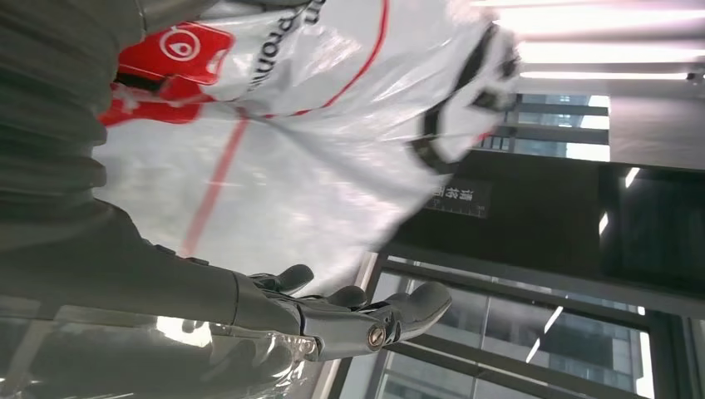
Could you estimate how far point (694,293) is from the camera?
About 28.6 centimetres.
